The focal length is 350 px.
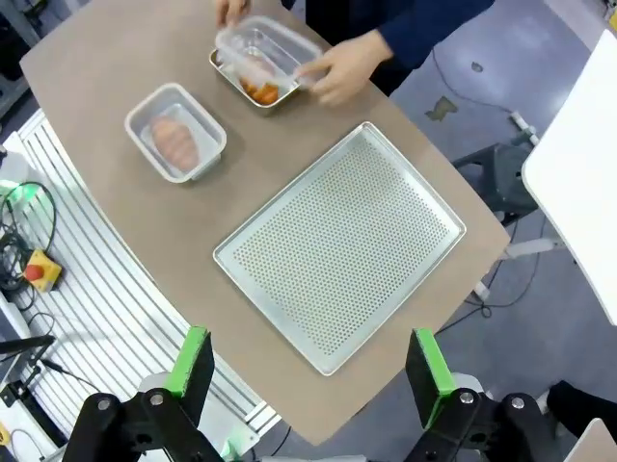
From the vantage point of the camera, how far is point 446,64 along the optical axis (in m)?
1.802

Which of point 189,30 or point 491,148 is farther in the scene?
point 491,148

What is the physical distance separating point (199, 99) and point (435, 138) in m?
1.397

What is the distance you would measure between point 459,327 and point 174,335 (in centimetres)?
133.9

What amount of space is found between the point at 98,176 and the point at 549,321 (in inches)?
83.84

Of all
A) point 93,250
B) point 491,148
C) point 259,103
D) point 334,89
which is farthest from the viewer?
point 491,148

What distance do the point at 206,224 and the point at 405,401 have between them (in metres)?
1.330

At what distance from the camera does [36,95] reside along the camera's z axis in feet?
2.011

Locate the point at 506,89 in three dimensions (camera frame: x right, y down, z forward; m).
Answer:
(1.251, -0.942, 1.834)

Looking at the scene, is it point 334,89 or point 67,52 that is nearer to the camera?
point 334,89

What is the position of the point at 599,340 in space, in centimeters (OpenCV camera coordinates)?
(190.2, 67.1, 165.3)

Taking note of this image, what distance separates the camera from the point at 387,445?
1437mm

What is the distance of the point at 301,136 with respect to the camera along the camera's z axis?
666 millimetres

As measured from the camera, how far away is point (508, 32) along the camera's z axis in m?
1.945

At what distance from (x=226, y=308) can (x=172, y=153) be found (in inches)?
11.87

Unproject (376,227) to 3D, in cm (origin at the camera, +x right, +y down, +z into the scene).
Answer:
(12.7, -2.0, 65.6)

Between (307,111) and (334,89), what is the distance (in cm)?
12.2

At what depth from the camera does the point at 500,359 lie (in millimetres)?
1554

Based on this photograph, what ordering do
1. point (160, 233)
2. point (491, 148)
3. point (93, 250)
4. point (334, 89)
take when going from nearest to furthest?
point (334, 89) < point (160, 233) < point (93, 250) < point (491, 148)

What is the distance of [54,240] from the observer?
707mm

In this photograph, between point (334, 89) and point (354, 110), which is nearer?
point (334, 89)

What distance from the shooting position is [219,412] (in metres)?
0.672

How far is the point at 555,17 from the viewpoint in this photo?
2108mm
